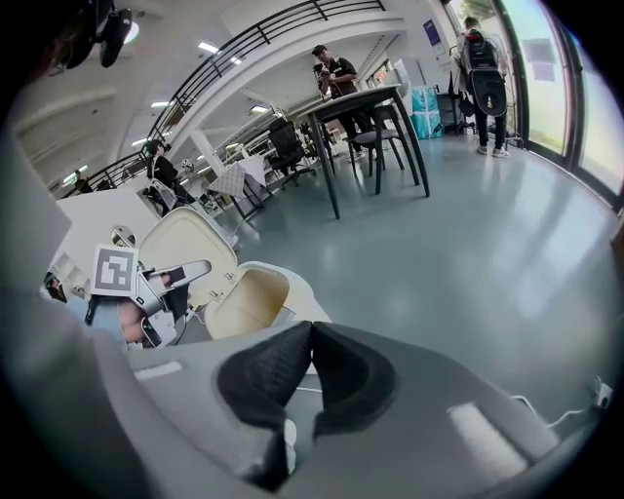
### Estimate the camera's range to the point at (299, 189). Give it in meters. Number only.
2.03

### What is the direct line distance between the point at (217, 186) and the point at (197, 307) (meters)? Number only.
1.56

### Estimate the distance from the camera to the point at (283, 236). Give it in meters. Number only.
1.26

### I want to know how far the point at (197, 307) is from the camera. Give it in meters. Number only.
1.05

